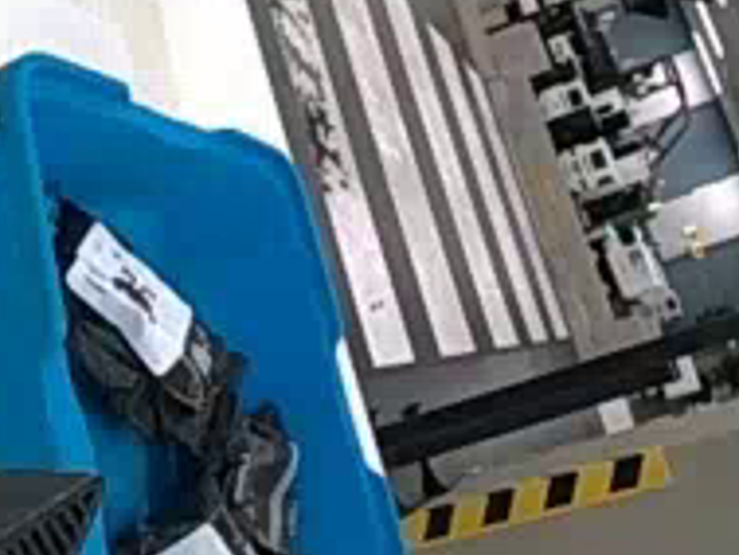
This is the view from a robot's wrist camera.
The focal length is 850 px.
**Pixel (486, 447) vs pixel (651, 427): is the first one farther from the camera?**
Yes

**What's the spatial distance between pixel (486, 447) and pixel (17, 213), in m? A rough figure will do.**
3.5 m

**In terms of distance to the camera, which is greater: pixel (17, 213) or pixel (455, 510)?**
Pixel (455, 510)

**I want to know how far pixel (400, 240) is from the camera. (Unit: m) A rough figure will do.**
3.5 m

